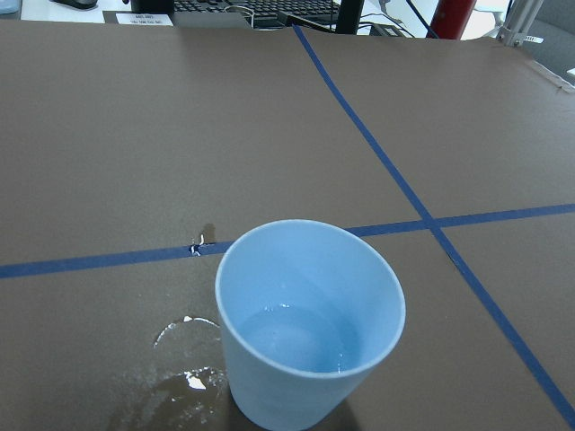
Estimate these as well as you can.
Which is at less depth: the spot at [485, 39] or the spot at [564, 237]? the spot at [564, 237]
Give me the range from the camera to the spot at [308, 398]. 15.5cm
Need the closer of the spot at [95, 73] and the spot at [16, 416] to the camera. the spot at [16, 416]
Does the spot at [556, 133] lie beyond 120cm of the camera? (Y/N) N
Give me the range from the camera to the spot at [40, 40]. 46.8cm
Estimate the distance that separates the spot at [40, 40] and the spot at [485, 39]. 66.7cm
